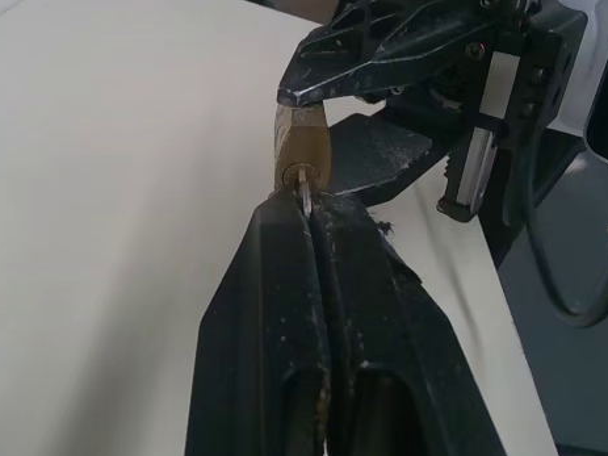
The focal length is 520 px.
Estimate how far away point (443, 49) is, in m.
0.132
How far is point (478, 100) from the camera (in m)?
0.148
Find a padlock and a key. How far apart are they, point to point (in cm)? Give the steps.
Padlock: at (302, 141), depth ≈ 10.5 cm
Key: at (300, 179), depth ≈ 10.0 cm
Gap across the image ≈ 0.8 cm
Depth gap = 10.5 − 10.0 = 0.5 cm
Distance = √(gap across the image² + depth gap²) = √(0.8² + 0.5²) = 0.9 cm
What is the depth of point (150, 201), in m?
0.280
